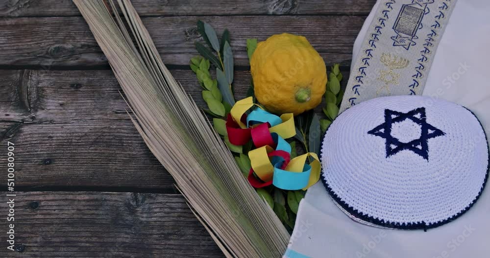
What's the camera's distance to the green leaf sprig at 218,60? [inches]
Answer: Roughly 27.7 in from the viewpoint.
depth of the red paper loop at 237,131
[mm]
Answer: Roughly 616 mm.
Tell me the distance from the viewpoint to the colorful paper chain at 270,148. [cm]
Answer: I'd estimate 60.6 cm.
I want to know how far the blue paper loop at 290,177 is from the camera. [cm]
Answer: 58.3 cm.
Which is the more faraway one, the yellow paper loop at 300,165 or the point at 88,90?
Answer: The point at 88,90 is the more distant one.
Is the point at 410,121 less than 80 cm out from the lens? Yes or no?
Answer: yes
